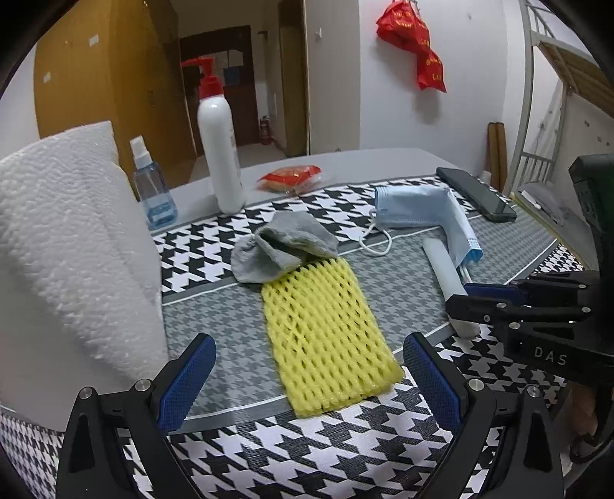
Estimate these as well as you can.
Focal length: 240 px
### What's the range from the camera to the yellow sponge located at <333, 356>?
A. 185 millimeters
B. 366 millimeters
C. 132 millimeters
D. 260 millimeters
C. 132 millimeters

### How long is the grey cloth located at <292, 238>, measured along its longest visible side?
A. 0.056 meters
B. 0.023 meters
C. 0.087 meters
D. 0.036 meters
C. 0.087 meters

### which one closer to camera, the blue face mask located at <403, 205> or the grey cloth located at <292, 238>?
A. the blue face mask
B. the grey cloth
B. the grey cloth

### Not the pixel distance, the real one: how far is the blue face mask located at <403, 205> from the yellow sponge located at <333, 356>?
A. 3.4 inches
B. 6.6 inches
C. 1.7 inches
B. 6.6 inches

